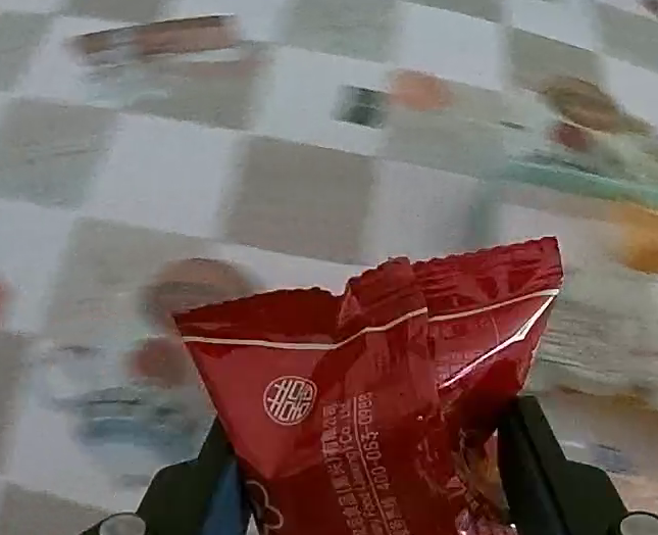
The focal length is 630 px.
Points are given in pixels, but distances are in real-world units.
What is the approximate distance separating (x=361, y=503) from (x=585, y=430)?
184mm

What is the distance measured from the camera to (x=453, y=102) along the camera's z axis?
0.321 m

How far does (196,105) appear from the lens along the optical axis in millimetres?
301

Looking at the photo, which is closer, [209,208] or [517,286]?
[517,286]

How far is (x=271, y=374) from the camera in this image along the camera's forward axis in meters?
0.100

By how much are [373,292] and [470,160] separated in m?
0.218

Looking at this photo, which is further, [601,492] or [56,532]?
[56,532]

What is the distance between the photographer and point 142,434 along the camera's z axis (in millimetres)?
230

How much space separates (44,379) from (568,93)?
0.311 m

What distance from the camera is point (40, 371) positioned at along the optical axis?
235 mm

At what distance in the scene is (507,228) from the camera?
28.4 centimetres

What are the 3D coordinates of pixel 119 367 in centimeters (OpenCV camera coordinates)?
(-8.4, 4.0, 24.0)

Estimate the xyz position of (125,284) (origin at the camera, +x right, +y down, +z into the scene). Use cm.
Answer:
(-8.6, 0.7, 25.7)

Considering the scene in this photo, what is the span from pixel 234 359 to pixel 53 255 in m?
0.190

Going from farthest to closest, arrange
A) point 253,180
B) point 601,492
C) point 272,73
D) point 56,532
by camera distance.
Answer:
point 272,73, point 253,180, point 56,532, point 601,492

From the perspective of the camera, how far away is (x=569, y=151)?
317 millimetres

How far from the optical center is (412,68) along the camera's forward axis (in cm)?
32.8

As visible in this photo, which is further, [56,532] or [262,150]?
[262,150]

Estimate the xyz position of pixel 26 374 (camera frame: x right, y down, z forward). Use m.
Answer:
(-0.124, 0.044, 0.233)

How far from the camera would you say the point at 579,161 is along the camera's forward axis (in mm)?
315

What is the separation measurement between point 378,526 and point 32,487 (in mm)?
176

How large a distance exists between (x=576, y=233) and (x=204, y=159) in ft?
0.598

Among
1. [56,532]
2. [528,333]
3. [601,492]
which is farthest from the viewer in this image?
[56,532]
